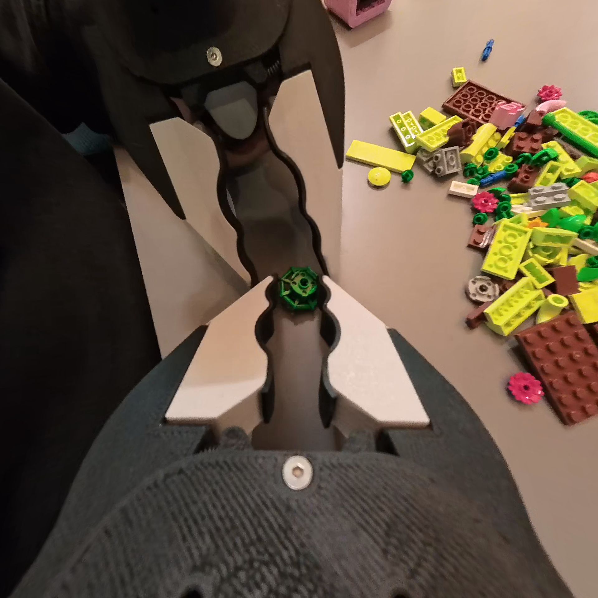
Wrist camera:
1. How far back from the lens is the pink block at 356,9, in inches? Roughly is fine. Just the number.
9
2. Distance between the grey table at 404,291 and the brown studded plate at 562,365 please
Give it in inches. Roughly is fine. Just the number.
3
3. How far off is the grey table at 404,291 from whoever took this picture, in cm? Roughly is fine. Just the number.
15
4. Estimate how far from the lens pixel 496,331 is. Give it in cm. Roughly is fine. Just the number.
14
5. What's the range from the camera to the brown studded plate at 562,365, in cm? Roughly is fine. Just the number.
12
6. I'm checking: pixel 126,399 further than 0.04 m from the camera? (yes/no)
Yes
